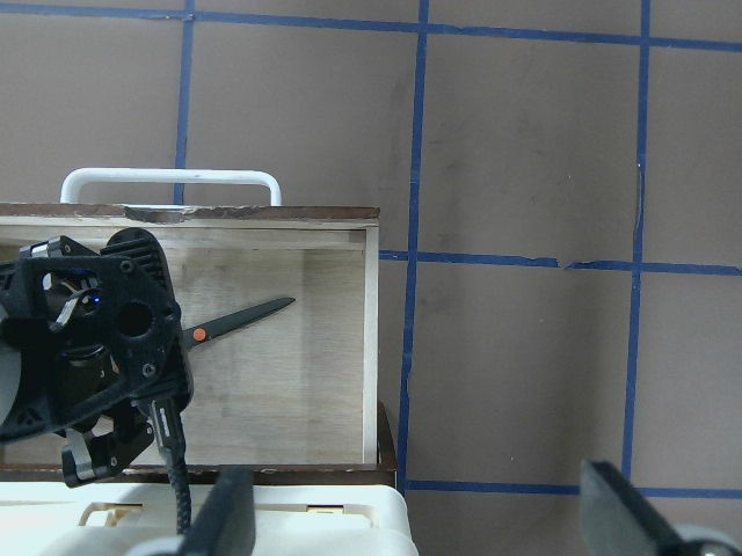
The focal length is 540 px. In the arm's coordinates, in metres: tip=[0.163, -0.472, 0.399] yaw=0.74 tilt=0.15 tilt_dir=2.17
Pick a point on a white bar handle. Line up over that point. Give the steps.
White bar handle: pixel (81, 176)
Where the gripper would land: (379, 354)
Error right in the picture ≈ -0.231 m
Error up in the picture ≈ 0.155 m
Picture right, in the arm's axes = (cos(yaw), sin(yaw)) = (cos(0.74), sin(0.74)) = (0.738, 0.674)
Picture up, in the arm's axes = (-sin(yaw), cos(yaw)) = (-0.674, 0.738)
Move = error right × picture right + error up × picture up = -0.231 × (0.738, 0.674) + 0.155 × (-0.674, 0.738) = (-0.275, -0.041) m
Target = tip + move = (0.163, -0.472) + (-0.275, -0.041) = (-0.112, -0.513) m
Length of the move = √((-0.275)² + (-0.041)²) = 0.278 m
Lined up before moving (within 0.02 m)? 0.278 ≥ 0.02, so no
